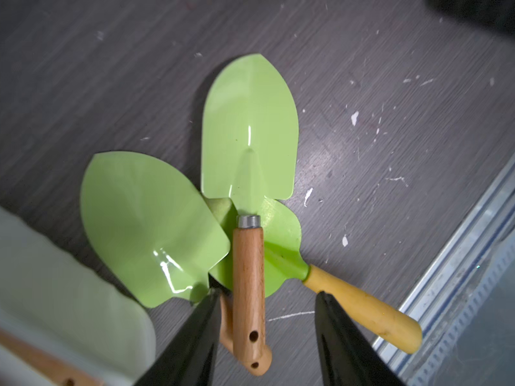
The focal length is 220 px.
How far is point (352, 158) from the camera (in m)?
0.190
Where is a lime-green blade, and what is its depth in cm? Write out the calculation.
Position in the image: (156, 236)
Opposite edges: (105, 263), (194, 187)
Size in the image = √((194 - 105)² + (263 - 187)²) = 117 px
True size ≈ 7.2 cm
Depth = focal length · true size / size in the image = 220 · 7.2 / 117 = 13.5 cm
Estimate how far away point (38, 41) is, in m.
0.114
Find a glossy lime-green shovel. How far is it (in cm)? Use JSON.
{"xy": [250, 127], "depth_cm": 14.6}
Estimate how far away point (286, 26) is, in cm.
15.4
